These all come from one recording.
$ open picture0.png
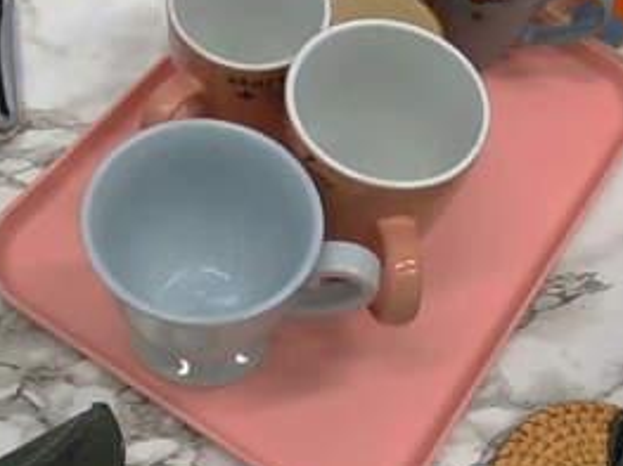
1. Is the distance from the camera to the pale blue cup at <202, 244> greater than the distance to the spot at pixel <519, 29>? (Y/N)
N
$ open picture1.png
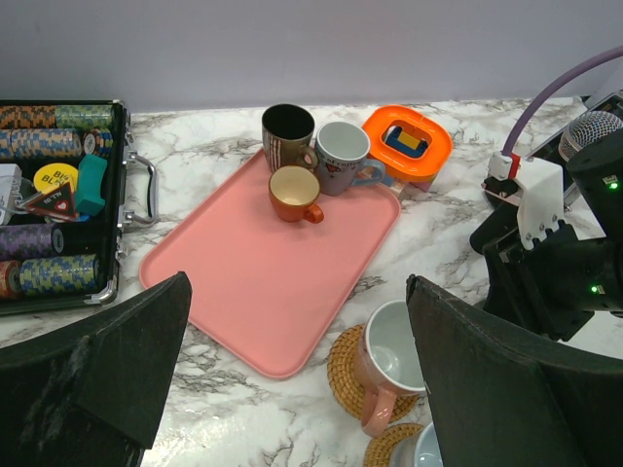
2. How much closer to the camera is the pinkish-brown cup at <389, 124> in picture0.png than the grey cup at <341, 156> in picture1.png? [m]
0.088 metres
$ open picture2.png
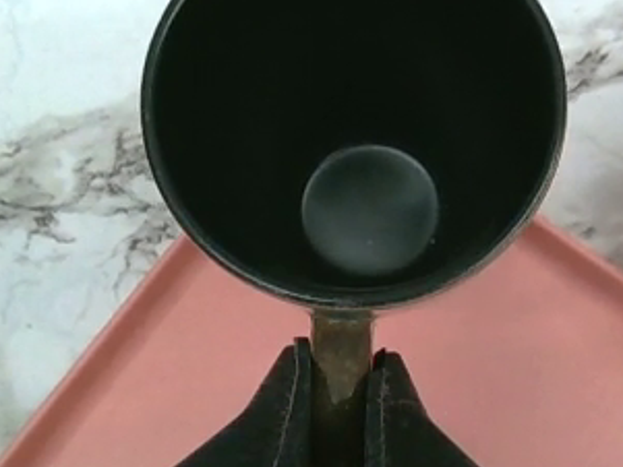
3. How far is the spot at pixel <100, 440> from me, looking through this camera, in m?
0.241 metres
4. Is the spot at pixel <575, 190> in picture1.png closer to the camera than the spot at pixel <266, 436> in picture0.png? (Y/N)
N
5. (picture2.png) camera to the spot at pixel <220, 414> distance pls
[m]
0.240 metres
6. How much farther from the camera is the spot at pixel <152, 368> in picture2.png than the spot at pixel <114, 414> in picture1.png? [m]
0.152 metres
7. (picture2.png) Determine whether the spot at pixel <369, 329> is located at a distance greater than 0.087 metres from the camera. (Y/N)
Y
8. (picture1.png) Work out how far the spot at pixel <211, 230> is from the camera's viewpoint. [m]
0.483 metres
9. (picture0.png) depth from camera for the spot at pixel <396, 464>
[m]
0.402 metres
